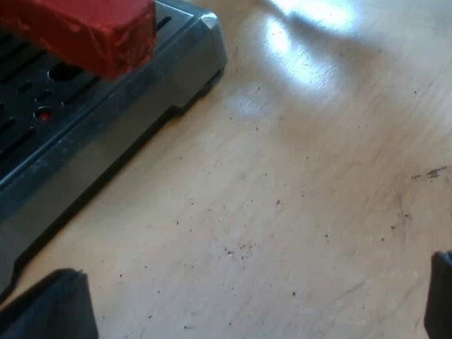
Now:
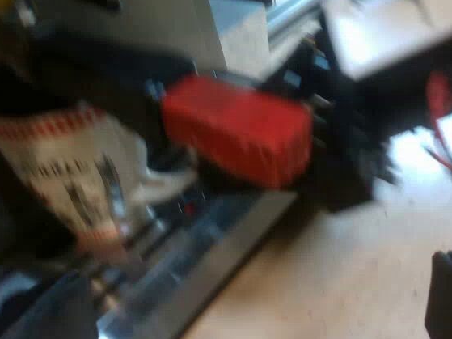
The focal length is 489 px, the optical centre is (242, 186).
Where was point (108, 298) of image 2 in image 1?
out of view
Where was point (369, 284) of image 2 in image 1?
[237, 194]
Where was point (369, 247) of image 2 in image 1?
[239, 160]
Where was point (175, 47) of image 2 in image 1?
out of view
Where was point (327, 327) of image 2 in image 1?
[193, 235]
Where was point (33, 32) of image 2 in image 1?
out of view
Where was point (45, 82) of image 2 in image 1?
out of view
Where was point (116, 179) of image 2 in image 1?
out of view
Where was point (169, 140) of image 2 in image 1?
out of view
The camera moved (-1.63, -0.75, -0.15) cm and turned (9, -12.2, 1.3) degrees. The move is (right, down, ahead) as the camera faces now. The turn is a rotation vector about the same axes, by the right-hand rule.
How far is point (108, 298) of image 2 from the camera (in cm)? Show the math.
Match in image 1: out of view, so can't triangulate
Estimated depth ≈ 27.3 cm
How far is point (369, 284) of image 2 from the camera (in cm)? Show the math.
Match in image 1: (237, 194)
Lens distortion: small
With the camera's turn undone = (237, 194) rotated by (-9, 12.2, -1.3) degrees = (345, 272)
Disparity in x = 345 - 369 = -24 px
Pixels from centre = 345 - 242 = 103 px
Depth = (focal length · move right - pixels from centre · move ahead) / disparity = (489 · (-1.63) - 103 · (-0.15)) / (-24) = (-797.07 - (-15.45)) / (-24) = -781.62 / (-24) = 32.6 cm
